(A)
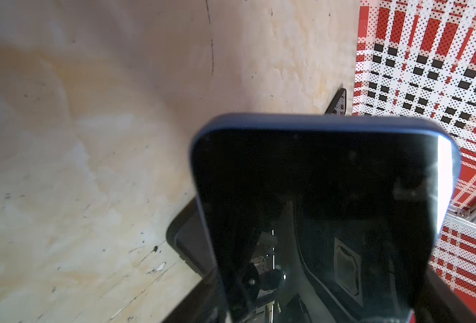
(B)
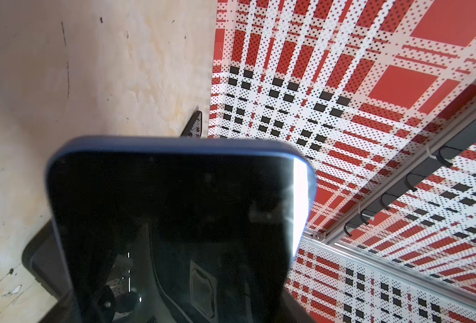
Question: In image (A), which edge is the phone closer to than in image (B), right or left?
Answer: Right.

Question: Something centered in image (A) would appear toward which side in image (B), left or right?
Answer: Left.

